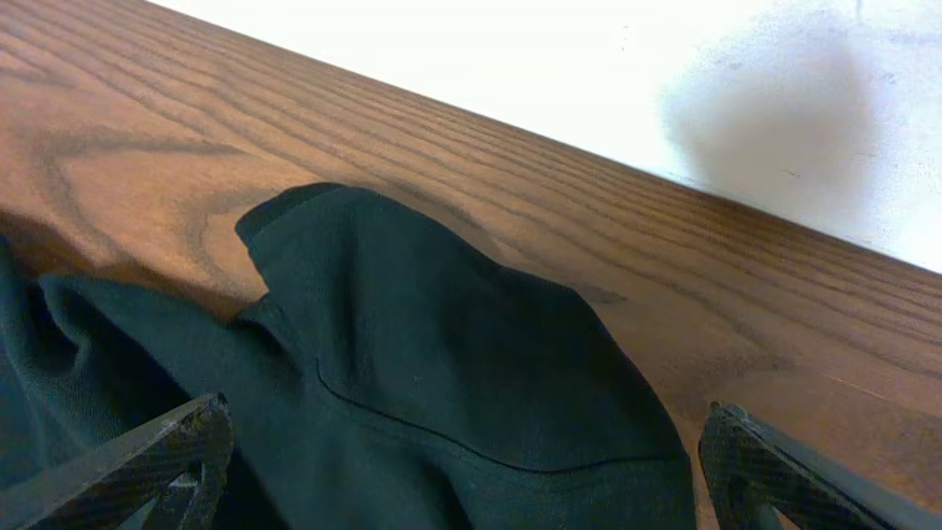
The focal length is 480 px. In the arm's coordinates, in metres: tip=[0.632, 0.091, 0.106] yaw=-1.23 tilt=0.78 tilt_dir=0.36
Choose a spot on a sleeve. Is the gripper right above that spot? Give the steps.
Sleeve: at (442, 339)
Where the gripper would land: (474, 438)
Offset right in the picture: about -0.013 m
Offset up in the picture: about 0.040 m
Picture right, in the arm's axes = (cos(yaw), sin(yaw)) = (cos(-1.23), sin(-1.23)) = (0.334, -0.942)
Picture up, in the arm's axes = (-sin(yaw), cos(yaw)) = (0.942, 0.334)
Move = offset right * picture right + offset up * picture up = -0.013 * (0.334, -0.942) + 0.040 * (0.942, 0.334) = (0.033, 0.026) m
Goal = tip + move = (0.632, 0.091) + (0.033, 0.026) = (0.665, 0.117) m
Length of the move = sqrt(0.033^2 + 0.026^2) = 0.042 m
Lined up (within 0.02 m)? 0.042 >= 0.02, so no
